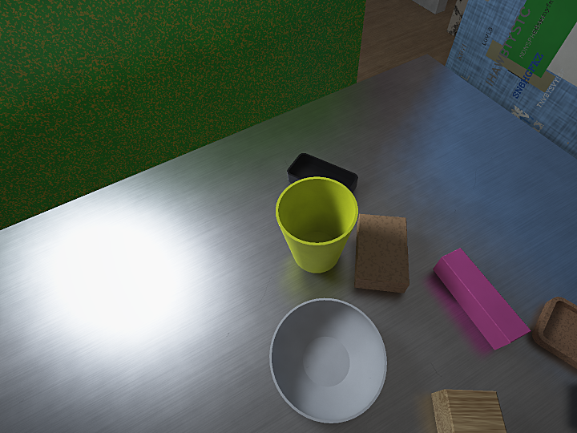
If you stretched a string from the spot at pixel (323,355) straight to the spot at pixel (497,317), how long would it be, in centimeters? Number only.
19.3

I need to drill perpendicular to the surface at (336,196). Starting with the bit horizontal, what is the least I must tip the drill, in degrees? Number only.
8

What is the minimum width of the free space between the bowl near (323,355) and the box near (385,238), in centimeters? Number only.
3.5

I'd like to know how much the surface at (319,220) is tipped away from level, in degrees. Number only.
82

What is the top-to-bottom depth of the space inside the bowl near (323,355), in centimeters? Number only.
3.6

